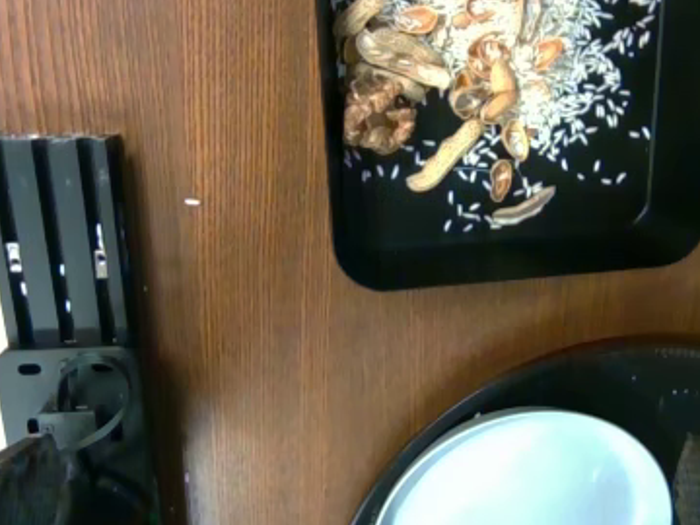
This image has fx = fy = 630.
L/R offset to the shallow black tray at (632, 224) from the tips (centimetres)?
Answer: Right by 14.2 cm
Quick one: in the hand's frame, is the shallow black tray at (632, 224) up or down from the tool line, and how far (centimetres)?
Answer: Down by 7.2 cm
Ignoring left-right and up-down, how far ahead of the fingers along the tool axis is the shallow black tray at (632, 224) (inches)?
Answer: 9.7 in
